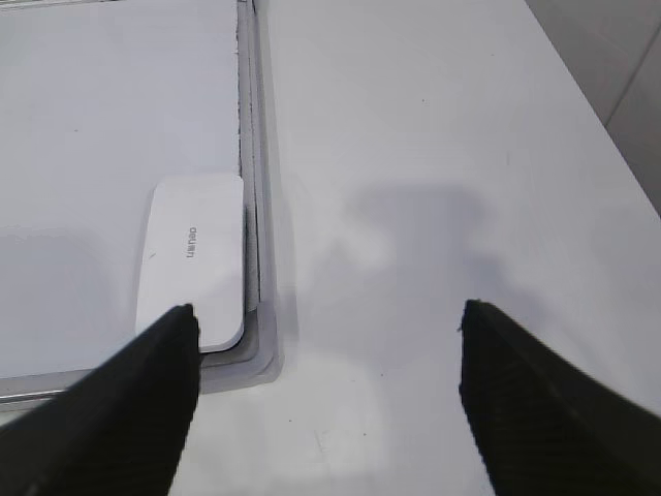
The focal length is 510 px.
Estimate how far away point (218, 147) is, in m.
0.403
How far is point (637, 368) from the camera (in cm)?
30.1
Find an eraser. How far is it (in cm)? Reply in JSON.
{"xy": [194, 260], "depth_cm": 29.3}
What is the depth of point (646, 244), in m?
0.355
